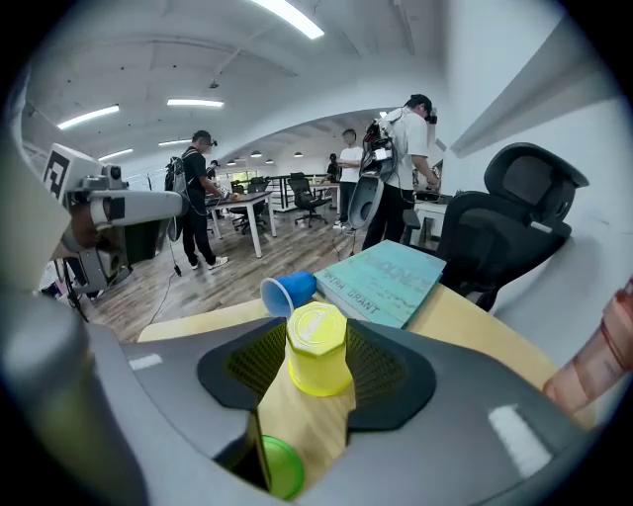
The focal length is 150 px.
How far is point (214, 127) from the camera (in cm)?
388.6
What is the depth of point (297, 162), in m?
4.807
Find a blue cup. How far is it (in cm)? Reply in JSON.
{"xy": [289, 285], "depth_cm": 22.4}
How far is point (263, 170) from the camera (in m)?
5.214
